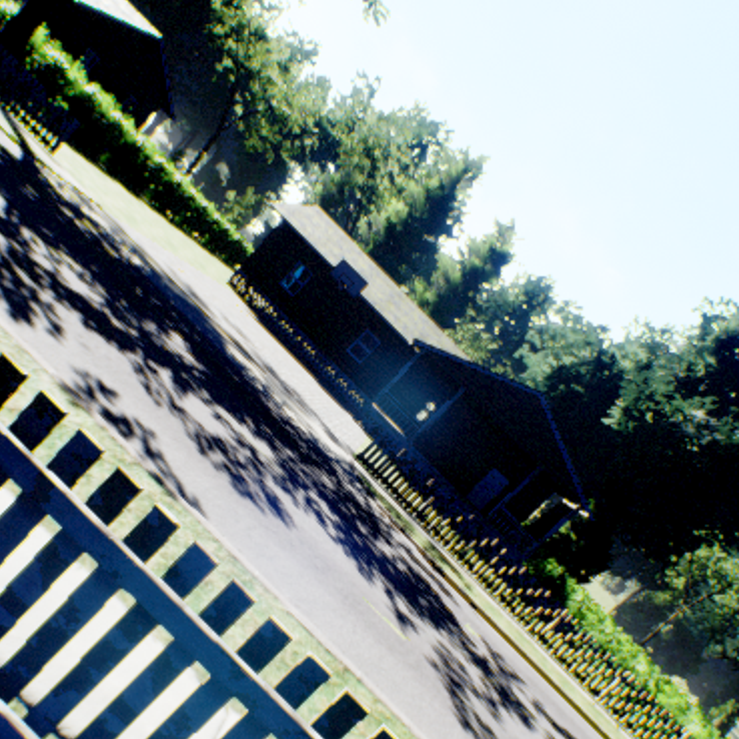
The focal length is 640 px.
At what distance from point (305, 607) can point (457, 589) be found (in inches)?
348

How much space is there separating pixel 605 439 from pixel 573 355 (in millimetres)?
6465

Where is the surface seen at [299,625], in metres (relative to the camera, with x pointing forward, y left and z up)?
(5.49, 0.64, -2.34)

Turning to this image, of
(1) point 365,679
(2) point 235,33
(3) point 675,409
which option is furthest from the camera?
(2) point 235,33

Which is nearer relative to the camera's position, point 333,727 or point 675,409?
point 333,727

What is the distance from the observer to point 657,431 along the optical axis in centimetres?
3752

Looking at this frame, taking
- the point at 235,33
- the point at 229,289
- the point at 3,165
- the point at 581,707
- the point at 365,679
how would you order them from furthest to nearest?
the point at 235,33 → the point at 229,289 → the point at 581,707 → the point at 3,165 → the point at 365,679

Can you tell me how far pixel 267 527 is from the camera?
7.42m

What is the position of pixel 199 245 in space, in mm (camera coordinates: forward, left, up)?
(43018, 11116, 7664)

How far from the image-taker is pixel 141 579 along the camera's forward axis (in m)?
2.20

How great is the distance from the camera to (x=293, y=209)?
3592 centimetres

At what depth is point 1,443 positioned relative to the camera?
7.38 feet

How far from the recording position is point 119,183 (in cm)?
3153

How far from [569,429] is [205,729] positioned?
44316mm

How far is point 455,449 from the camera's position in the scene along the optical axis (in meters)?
34.0

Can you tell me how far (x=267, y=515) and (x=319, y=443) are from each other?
7656 mm

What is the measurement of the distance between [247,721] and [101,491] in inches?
40.0

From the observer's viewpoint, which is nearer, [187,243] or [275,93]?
[187,243]

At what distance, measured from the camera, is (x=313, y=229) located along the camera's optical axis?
35.8 m

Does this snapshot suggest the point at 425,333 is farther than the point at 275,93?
No

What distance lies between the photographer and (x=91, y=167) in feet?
87.8

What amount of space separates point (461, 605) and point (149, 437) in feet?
29.4

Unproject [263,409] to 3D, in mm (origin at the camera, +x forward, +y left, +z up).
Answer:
(13311, 2229, -914)
